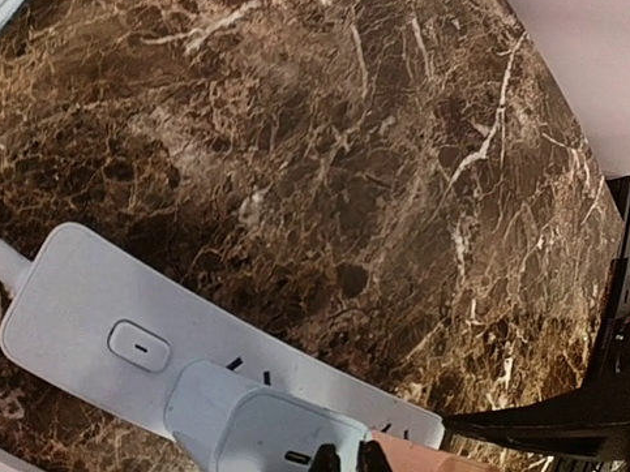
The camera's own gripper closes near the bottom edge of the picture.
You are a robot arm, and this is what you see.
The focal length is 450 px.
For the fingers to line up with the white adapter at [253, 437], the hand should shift 2.1cm left.
